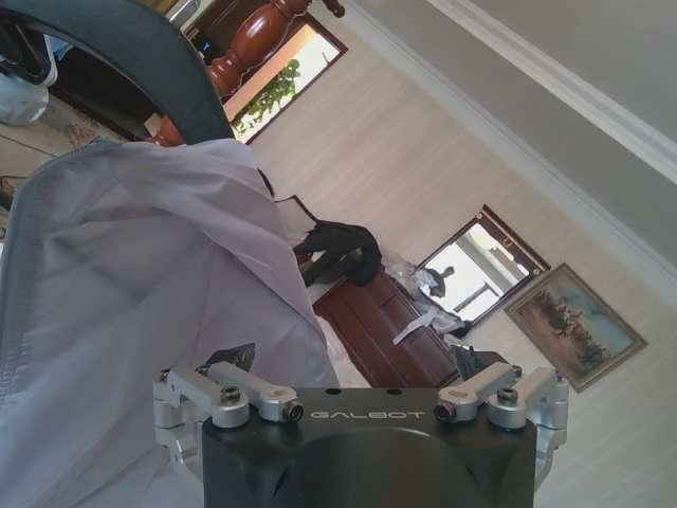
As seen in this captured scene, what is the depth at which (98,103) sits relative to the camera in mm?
3170

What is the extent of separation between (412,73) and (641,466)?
387.7 cm

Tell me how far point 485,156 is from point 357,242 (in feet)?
5.169

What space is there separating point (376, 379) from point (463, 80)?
8.947 feet

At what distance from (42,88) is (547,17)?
2842 mm

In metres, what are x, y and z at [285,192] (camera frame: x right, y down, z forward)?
(-0.527, -0.704, 4.473)

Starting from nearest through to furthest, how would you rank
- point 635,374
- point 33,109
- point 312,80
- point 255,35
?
point 255,35, point 33,109, point 635,374, point 312,80

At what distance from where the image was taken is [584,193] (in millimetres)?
3368

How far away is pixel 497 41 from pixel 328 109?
2040 mm

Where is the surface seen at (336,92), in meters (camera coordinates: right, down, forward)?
(0.032, -1.807, 4.528)

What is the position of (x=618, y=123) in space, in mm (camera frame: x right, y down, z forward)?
(1727, -815, 2491)

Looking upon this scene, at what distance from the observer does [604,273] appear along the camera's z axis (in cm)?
323.9

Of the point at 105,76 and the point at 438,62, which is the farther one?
the point at 438,62

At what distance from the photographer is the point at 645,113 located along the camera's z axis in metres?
2.322

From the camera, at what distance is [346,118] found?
440.7 cm

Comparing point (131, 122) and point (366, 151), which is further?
point (366, 151)

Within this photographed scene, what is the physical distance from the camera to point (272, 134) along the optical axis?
185.54 inches

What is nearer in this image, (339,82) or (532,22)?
(532,22)

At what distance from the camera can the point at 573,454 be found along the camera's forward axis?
3.055 m

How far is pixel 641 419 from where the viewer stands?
2.958m

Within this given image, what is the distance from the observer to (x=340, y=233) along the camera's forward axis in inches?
127.21

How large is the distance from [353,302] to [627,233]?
2.213m

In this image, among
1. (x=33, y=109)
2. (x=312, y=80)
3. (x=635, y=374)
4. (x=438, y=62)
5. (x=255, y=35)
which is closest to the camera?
(x=255, y=35)
